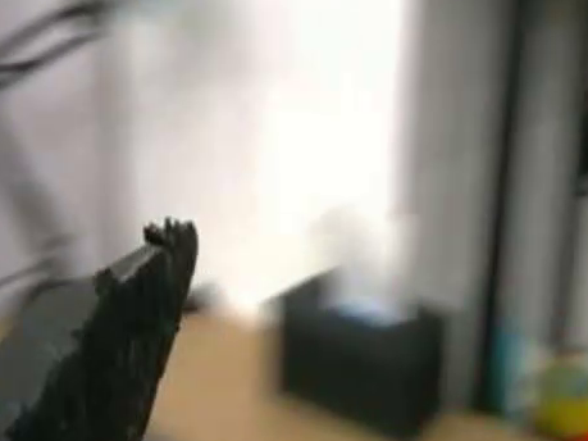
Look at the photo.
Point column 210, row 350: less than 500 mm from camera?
no

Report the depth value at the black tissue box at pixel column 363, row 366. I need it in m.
0.709 m

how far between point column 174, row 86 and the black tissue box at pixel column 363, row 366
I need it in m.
0.480 m

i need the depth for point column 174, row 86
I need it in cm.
100.3 cm

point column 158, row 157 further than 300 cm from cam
no

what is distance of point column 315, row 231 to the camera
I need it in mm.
880 mm

